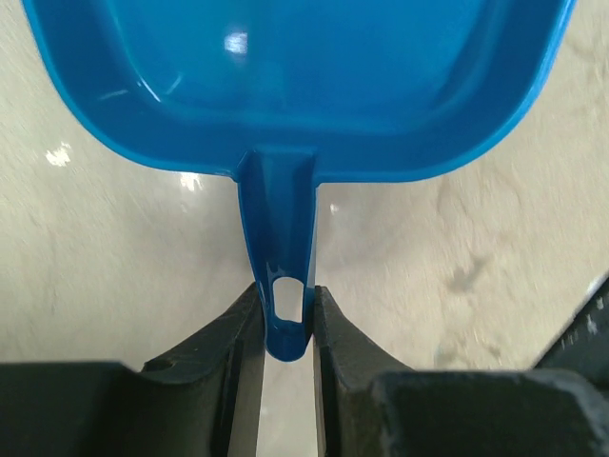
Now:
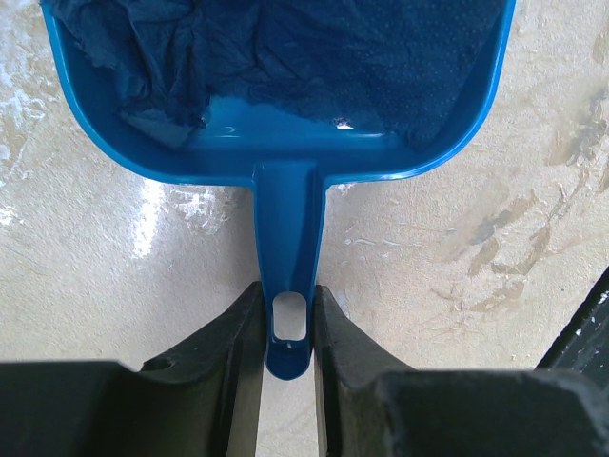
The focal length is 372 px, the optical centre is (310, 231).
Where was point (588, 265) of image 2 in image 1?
out of view
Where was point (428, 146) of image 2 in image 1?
moved
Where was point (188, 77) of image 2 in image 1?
moved
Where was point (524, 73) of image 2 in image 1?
out of view
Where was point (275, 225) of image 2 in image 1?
moved
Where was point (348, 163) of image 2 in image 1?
moved
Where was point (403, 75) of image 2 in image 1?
moved
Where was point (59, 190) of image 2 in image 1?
out of view
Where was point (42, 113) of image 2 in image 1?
out of view
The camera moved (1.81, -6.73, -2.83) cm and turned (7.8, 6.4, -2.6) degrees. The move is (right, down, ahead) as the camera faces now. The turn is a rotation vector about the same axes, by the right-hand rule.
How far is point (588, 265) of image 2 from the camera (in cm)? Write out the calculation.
Same point in image 1: out of view, so can't triangulate
Depth by eye ~ 17.2 cm
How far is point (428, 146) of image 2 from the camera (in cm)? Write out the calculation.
Same point in image 1: it moved, so can't triangulate
Depth by eye ~ 11.0 cm
